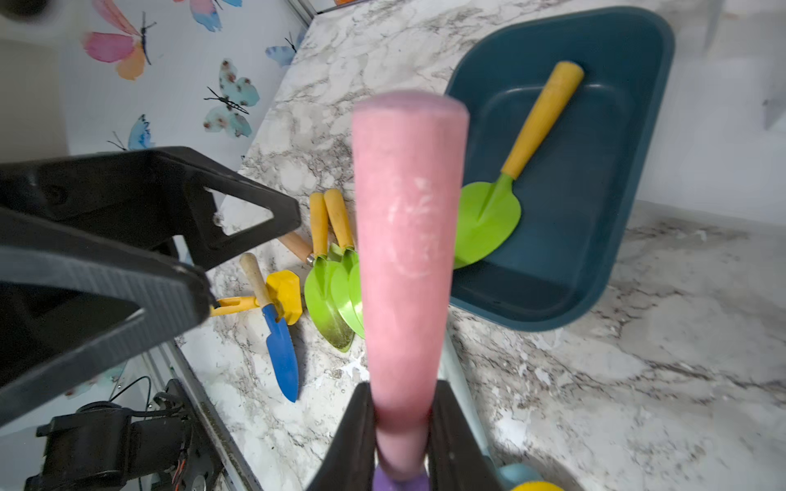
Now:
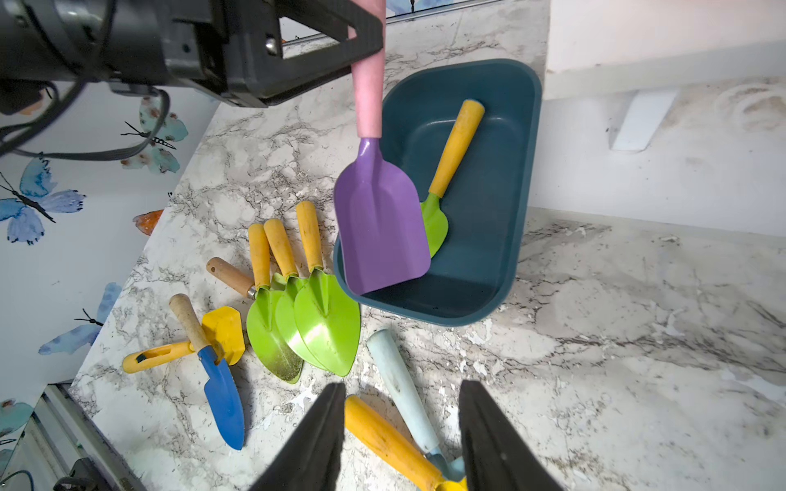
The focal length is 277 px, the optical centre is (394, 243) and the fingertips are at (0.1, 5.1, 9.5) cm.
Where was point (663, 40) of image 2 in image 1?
out of view
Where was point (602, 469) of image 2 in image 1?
out of view
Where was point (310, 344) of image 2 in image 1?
[361, 318]
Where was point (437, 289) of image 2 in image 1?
[500, 282]
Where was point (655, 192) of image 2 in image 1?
out of view
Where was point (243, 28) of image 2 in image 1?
out of view
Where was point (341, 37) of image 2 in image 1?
out of view
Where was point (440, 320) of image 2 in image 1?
[502, 320]
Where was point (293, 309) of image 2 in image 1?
[348, 281]
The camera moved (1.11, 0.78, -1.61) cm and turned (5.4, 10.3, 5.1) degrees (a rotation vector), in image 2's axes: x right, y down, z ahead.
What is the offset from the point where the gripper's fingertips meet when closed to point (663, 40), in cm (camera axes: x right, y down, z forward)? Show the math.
Match in image 1: out of view, so can't triangulate
Depth ≈ 11.5 cm
Right of the camera ≈ 11.3 cm
Down from the camera ≈ -8.0 cm
Offset = (right, down, depth) - fingertips = (11.3, -8.0, 11.5) - (0.1, 5.1, 9.5) = (11.2, -13.1, 2.0) cm
Between the fingers? no
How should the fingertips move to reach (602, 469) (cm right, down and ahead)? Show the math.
Match in image 1: out of view, so can't triangulate
Depth ≈ 19.5 cm
Right of the camera ≈ 14.8 cm
Down from the camera ≈ 15.0 cm
Offset = (right, down, depth) - fingertips = (14.8, 15.0, 19.5) - (0.1, 5.1, 9.5) = (14.7, 9.9, 10.0) cm
Between the fingers? no
